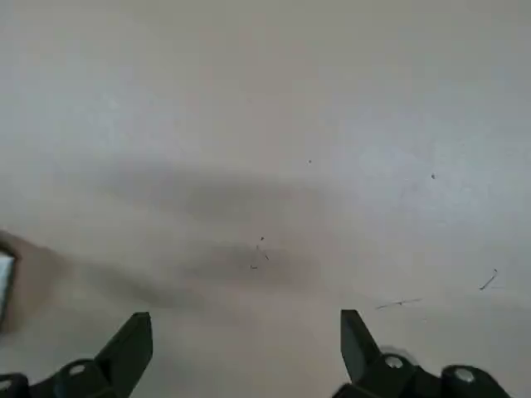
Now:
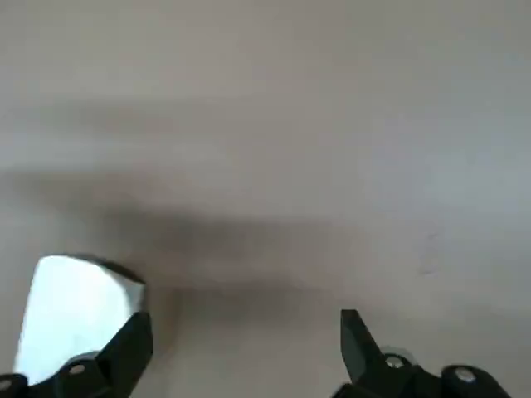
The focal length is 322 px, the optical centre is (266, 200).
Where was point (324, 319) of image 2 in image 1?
[162, 299]
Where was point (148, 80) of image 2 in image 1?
[30, 65]
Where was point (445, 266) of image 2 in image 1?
[257, 268]
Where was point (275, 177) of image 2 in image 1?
[135, 175]
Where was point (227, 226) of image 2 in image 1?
[92, 212]
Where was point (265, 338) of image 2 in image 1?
[114, 309]
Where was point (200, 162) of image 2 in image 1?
[73, 152]
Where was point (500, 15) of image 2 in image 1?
[327, 66]
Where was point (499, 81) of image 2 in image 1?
[318, 122]
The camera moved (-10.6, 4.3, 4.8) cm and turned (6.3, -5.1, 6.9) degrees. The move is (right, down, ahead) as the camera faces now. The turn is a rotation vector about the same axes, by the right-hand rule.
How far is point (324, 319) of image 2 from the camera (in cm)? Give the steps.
Same point in image 1: (162, 299)
Lens distortion: small
Without the rotation = (162, 299) rotated by (-6.3, 5.1, -6.9) degrees = (204, 347)
Parallax in x = 204 - 324 = -120 px
Pixels from centre = 204 - 266 = -62 px
Depth = (focal length × move right - pixels from centre × move ahead) / parallax = (322 × (-10.6) - (-62) × 4.8) / (-120) = (-3413.2 - (-297.6)) / (-120) = -3115.6 / (-120) = 26.0 cm
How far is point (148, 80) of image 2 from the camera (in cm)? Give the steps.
Same point in image 1: (30, 65)
Lens distortion: small
Without the rotation = (30, 65) rotated by (-6.3, 5.1, -6.9) degrees = (67, 136)
Parallax in x = 67 - 148 = -81 px
Pixels from centre = 67 - 266 = -199 px
Depth = (focal length × move right - pixels from centre × move ahead) / parallax = (322 × (-10.6) - (-199) × 4.8) / (-81) = (-3413.2 - (-955.2)) / (-81) = -2458 / (-81) = 30.3 cm
